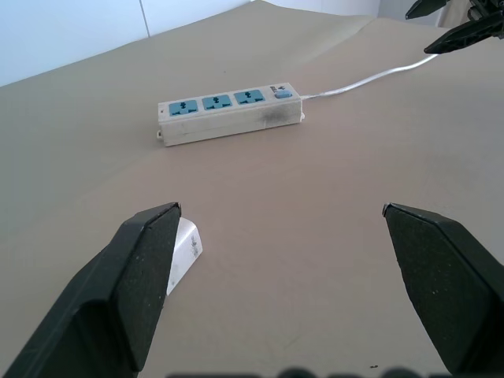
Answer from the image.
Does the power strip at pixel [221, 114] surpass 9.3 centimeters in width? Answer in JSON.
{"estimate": false}
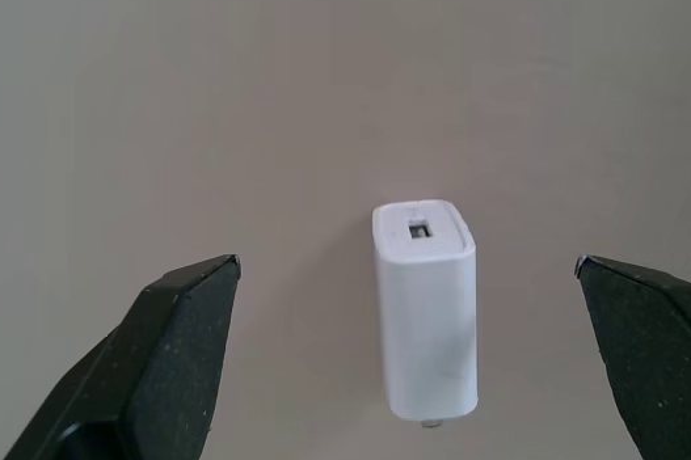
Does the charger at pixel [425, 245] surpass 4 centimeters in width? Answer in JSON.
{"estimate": false}
